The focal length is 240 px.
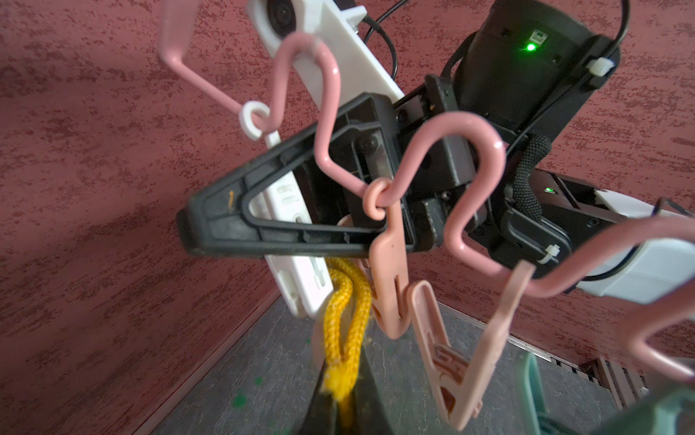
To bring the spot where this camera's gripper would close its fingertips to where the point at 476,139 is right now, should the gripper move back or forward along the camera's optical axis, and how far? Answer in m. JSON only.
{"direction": "back", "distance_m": 0.037}

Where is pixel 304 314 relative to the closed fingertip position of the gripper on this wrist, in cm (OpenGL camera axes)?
(-1.7, 1.3, -0.5)

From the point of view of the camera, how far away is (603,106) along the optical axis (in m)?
0.388

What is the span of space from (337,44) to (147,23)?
25.5 centimetres

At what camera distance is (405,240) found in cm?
10.2

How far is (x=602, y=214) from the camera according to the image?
144 mm

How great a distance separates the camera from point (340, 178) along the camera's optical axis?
0.266ft

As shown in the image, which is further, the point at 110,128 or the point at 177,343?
the point at 177,343

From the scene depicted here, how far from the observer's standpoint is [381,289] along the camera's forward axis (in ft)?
0.311

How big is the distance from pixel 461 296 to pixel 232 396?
56.9 centimetres

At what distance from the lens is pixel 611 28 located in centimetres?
35.3

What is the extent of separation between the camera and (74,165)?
0.231m

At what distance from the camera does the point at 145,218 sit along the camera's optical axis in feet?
0.989

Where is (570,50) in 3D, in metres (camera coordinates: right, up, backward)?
(0.117, 0.080, -0.126)

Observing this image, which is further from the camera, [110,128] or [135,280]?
[135,280]

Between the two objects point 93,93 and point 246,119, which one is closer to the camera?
point 246,119

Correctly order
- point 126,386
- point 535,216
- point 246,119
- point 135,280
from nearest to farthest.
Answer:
1. point 246,119
2. point 535,216
3. point 135,280
4. point 126,386

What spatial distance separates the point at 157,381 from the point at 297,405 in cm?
23.2

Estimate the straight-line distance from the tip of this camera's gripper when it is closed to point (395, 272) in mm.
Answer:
36

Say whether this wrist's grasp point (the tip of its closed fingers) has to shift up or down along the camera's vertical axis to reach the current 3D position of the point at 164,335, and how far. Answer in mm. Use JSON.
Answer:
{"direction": "down", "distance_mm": 123}

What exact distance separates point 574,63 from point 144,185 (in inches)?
15.50

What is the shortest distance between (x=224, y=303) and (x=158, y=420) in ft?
0.601

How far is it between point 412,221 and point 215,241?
74 millimetres

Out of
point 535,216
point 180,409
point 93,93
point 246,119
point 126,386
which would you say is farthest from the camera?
point 180,409

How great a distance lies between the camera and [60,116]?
0.213 metres

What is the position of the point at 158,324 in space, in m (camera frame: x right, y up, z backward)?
(-0.277, -0.151, -0.363)

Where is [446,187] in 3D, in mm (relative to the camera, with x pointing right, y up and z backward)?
(42, 11, -101)
